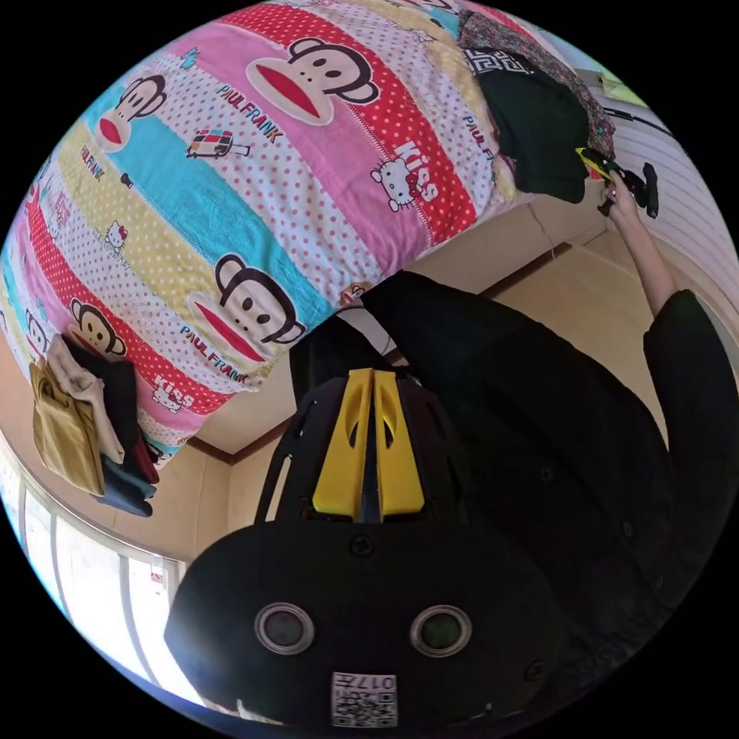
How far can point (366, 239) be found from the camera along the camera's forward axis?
0.289 metres

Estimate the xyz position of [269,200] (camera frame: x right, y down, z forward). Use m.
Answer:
(-0.146, -0.246, 0.222)

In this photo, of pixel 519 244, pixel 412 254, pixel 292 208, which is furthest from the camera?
pixel 519 244

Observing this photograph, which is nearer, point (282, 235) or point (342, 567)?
point (342, 567)

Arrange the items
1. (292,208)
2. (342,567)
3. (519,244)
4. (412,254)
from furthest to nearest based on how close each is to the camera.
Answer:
(519,244) > (412,254) > (292,208) > (342,567)

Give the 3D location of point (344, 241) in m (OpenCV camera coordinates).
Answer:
(-0.043, -0.199, 0.283)

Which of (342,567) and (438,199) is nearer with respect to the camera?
(342,567)

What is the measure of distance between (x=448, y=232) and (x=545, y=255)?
4.374ft

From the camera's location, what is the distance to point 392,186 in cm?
24.8

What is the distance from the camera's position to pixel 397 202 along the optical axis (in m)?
0.265

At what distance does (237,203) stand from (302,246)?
4.82 inches

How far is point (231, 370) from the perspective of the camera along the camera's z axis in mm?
364

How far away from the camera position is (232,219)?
0.722 ft

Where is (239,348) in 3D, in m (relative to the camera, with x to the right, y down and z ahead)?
(-0.239, -0.050, 0.340)

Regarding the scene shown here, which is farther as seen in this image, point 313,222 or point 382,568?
point 313,222

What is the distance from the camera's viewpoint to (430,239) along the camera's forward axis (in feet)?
1.066

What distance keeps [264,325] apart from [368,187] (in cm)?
27.0

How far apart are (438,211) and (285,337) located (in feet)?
1.111

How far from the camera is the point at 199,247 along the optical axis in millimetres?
223

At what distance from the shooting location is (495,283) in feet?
3.743

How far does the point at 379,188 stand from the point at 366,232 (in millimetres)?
74

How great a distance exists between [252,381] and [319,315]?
20.2 centimetres

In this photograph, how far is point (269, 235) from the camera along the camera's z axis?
25.1 centimetres
